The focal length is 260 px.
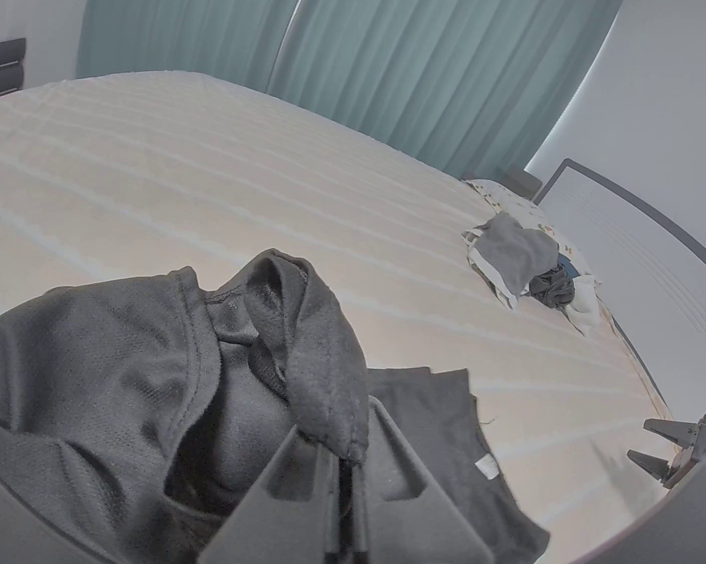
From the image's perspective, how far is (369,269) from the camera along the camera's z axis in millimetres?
321

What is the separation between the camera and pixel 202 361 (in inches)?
4.97

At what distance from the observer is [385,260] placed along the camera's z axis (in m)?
0.35

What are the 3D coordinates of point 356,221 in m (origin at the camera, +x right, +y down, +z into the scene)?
(0.006, -0.094, 0.398)

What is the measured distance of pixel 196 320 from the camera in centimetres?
14.3

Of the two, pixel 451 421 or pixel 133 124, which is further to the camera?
pixel 133 124

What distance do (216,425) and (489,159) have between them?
6.182ft

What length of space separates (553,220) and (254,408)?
1525 millimetres

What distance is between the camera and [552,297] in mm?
529

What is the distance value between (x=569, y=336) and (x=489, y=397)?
410mm

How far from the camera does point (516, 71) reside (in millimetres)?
1081

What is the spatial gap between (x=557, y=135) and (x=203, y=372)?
6.627 feet

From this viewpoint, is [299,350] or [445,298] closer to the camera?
[299,350]

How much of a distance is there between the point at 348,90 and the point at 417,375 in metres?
1.56

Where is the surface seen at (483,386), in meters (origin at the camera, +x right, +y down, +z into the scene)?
(0.143, 0.116, 0.260)

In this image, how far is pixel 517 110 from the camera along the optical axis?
4.072ft

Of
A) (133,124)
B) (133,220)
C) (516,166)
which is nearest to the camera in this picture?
(133,220)

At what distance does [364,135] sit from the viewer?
3.509 ft

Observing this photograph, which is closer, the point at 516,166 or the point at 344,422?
the point at 344,422

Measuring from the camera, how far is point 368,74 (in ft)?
3.88

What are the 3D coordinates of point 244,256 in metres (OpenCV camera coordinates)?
(-0.107, -0.025, 0.244)

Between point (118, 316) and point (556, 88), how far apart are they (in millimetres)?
2113

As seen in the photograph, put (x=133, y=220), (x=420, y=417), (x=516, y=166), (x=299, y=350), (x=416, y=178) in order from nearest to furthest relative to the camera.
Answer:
(x=299, y=350), (x=420, y=417), (x=133, y=220), (x=416, y=178), (x=516, y=166)
